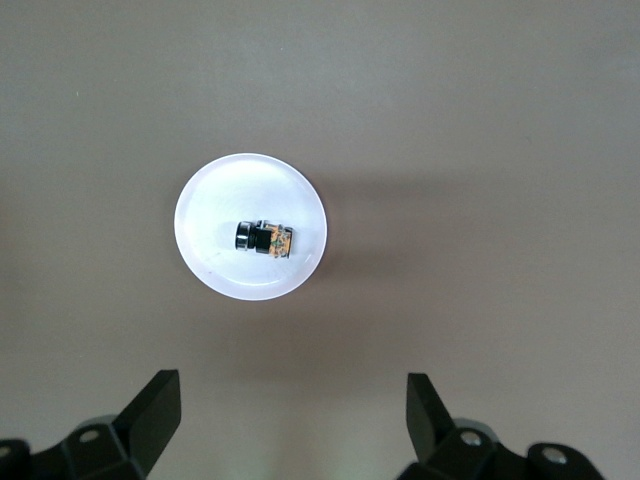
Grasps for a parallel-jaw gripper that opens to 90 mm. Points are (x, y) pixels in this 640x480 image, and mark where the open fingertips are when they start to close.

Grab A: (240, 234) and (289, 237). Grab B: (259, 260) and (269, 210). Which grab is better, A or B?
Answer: B

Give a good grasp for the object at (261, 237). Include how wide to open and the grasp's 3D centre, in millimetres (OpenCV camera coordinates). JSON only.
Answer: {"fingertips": [[262, 257], [269, 214]], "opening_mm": 56, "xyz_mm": [-71, -7, 484]}

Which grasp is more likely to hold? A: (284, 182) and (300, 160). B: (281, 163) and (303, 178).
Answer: A

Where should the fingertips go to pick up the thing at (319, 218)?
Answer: [[279, 266], [302, 294]]

